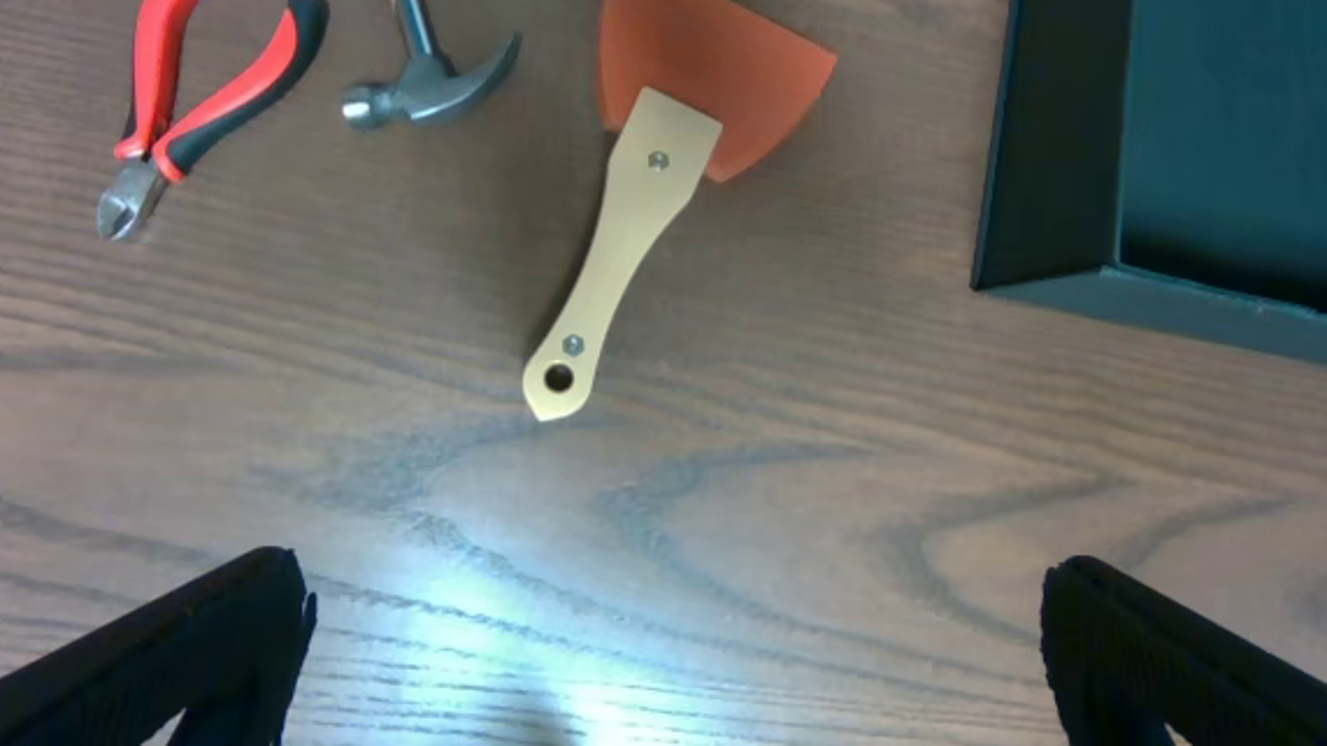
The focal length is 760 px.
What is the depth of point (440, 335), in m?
0.28
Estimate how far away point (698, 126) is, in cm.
28.3
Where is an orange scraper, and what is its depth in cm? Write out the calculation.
Position in the image: (709, 75)
Edges: (526, 396), (731, 0)
Apparent span = √((731 - 526)² + (396 - 0)²) = 446 px
True span ≈ 17.4 cm
Distance = focal length · true span / apparent span = 760 · 17.4 / 446 = 29.7 cm
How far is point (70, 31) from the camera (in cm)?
26.8
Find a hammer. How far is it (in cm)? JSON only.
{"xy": [431, 94], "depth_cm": 27.4}
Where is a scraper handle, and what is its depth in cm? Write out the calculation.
Position in the image: (668, 138)
Edges: (533, 409), (685, 106)
Apparent span = √((685 - 533)² + (409 - 106)²) = 339 px
True span ≈ 12.5 cm
Distance = focal length · true span / apparent span = 760 · 12.5 / 339 = 28.0 cm
